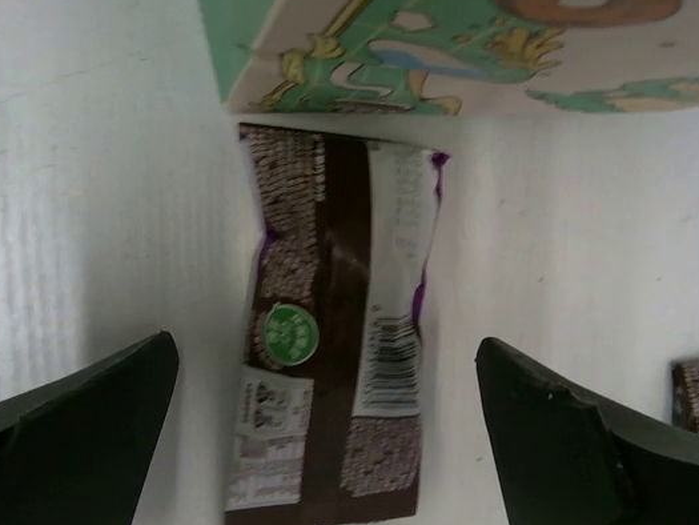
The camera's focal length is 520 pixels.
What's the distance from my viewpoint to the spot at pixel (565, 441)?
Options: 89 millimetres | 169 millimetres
89 millimetres
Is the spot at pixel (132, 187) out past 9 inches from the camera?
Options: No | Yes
No
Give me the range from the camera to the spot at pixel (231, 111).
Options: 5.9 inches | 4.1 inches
5.9 inches
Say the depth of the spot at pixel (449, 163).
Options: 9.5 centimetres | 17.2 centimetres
17.2 centimetres
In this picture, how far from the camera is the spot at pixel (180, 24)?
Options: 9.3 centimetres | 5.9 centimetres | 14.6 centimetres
14.6 centimetres
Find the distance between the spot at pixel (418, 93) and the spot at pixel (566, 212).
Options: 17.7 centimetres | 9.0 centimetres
9.0 centimetres
